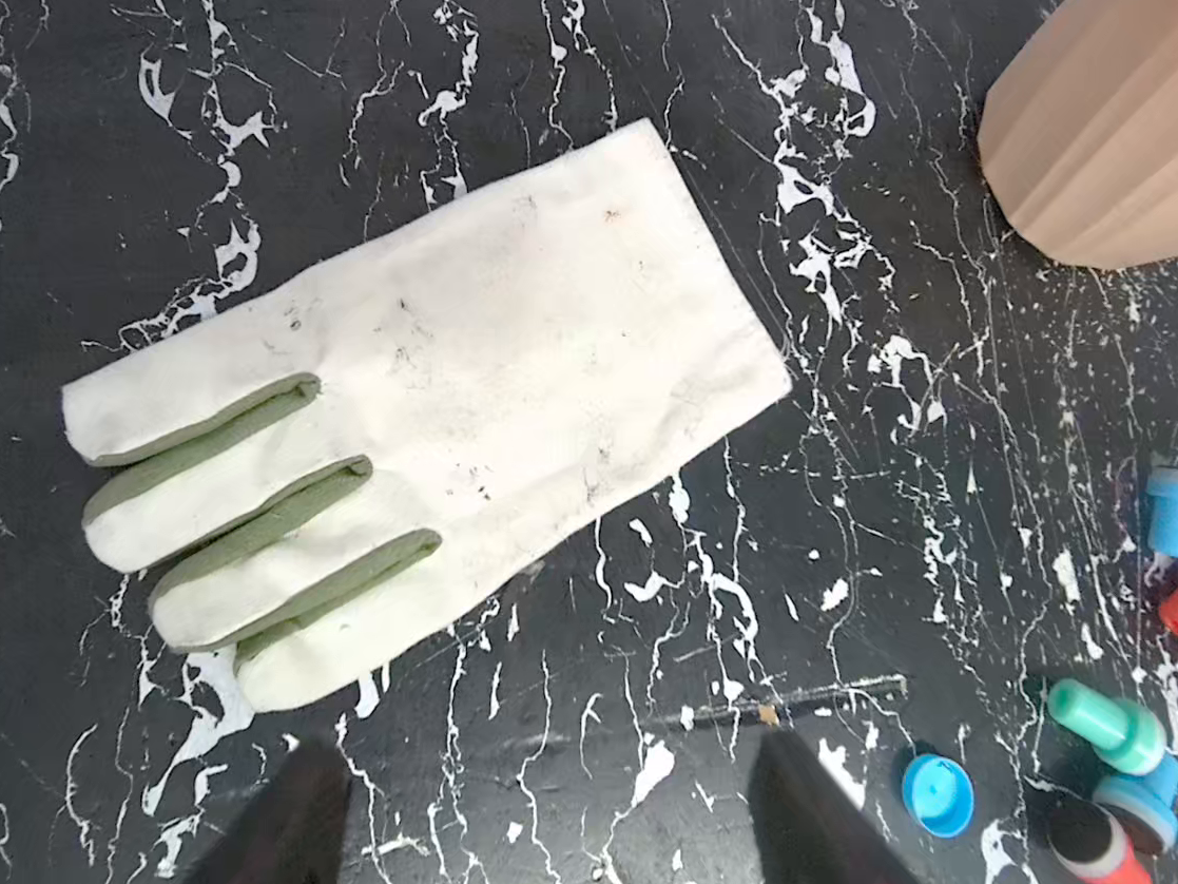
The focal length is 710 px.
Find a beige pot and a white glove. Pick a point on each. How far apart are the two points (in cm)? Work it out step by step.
Beige pot: at (1144, 142), depth: about 26.0 cm
White glove: at (498, 367), depth: about 27.7 cm
Difference in the image plane: about 25.2 cm
Depth difference = 27.7 - 26.0 = 1.7 cm
Straight-line distance = sqrt(difference in the image plane^2 + depth difference^2) = sqrt(25.2^2 + 1.7^2) = 25.3 cm
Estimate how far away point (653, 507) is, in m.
0.29
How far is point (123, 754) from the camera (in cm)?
23.9
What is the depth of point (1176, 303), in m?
0.35
